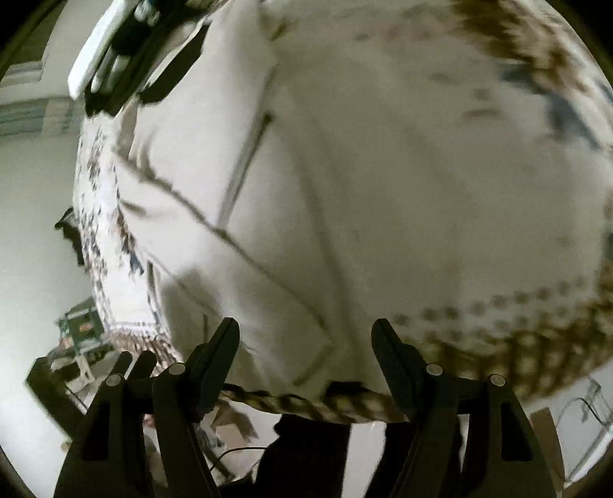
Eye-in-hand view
1. Which lies at a shorter distance from the camera: the point at (259, 296) or the point at (397, 189)?
the point at (397, 189)
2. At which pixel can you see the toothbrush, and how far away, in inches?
not in this picture
3. Give the pixel coordinates of the pale cream garment.
(345, 184)
